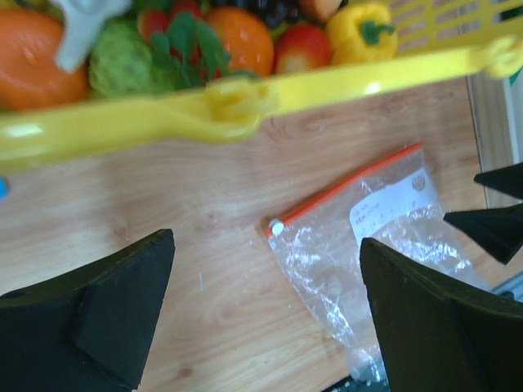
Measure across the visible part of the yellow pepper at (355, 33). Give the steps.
Physical span ≈ 6.5 cm
Edge pixels: (330, 38), (394, 28)
Span in the image = √((394 - 330)² + (38 - 28)²) = 65 px
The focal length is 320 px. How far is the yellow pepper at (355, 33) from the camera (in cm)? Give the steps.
Distance = focal length × physical span / span in the image = 320 × 6.5 / 65 = 32.0 cm
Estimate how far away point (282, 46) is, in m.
0.315
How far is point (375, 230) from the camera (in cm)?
44.7
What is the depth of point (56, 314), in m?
0.067
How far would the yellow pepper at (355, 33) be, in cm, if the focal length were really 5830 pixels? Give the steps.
Distance = focal length × physical span / span in the image = 5830 × 6.5 / 65 = 583.0 cm
